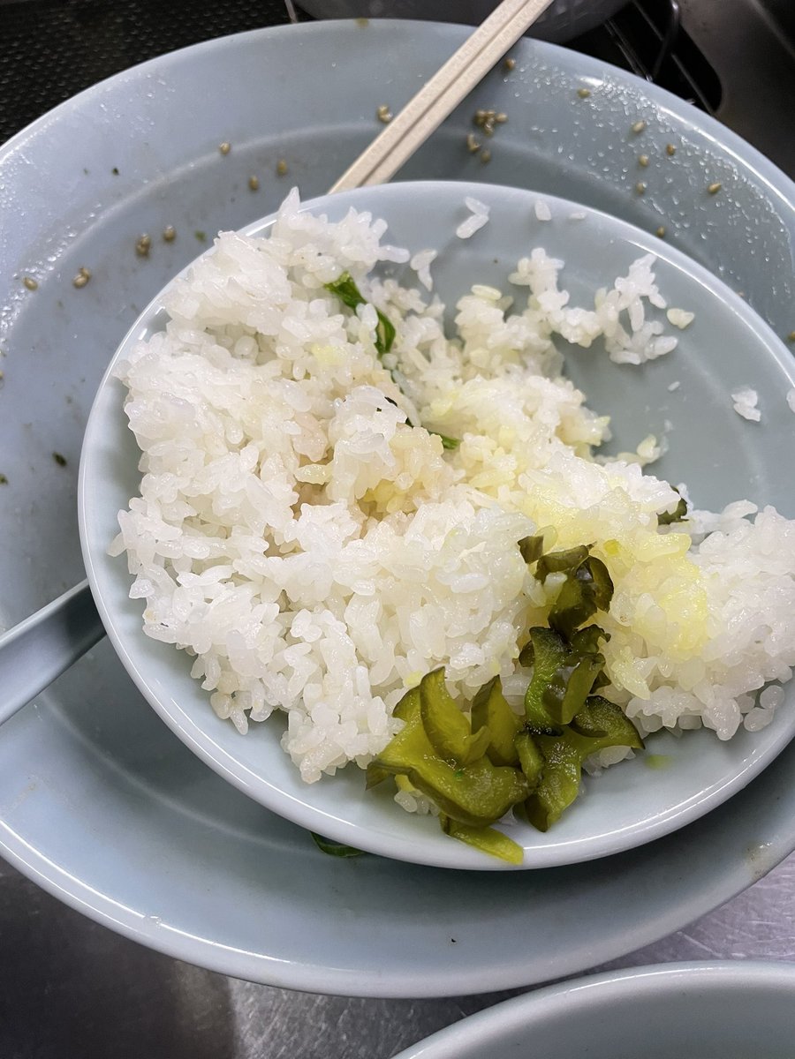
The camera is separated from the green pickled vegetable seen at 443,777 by 25 centimeters.
